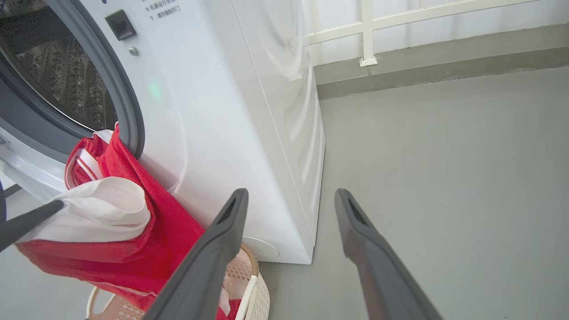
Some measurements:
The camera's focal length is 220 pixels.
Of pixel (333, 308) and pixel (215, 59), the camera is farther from pixel (333, 308).
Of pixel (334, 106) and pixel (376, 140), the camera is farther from pixel (334, 106).
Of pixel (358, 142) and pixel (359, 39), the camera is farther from pixel (359, 39).
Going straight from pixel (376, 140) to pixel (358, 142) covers 6.0 centimeters.
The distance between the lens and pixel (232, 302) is 42.3 centimeters.
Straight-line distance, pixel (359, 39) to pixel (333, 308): 110.8 centimeters.
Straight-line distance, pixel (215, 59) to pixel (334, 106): 86.1 centimeters.
